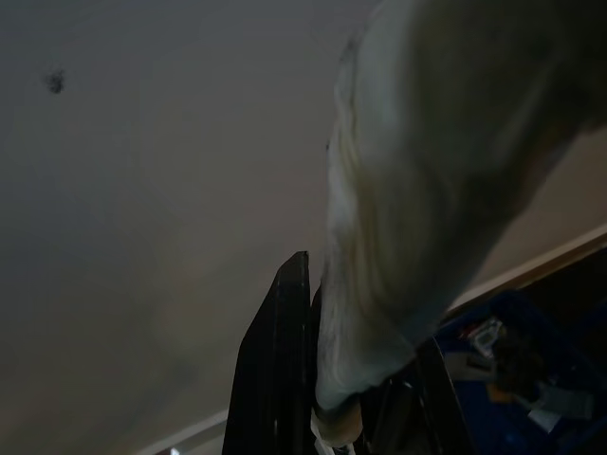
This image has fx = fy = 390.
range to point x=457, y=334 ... 83.8 cm.
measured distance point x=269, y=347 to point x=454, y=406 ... 3.3 cm.
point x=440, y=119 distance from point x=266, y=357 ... 4.8 cm.
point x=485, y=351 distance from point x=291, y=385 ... 87.1 cm.
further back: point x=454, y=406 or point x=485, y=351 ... Point x=485, y=351.
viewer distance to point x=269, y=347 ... 6.8 cm.
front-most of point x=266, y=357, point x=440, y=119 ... Point x=440, y=119.
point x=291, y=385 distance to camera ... 6.4 cm.
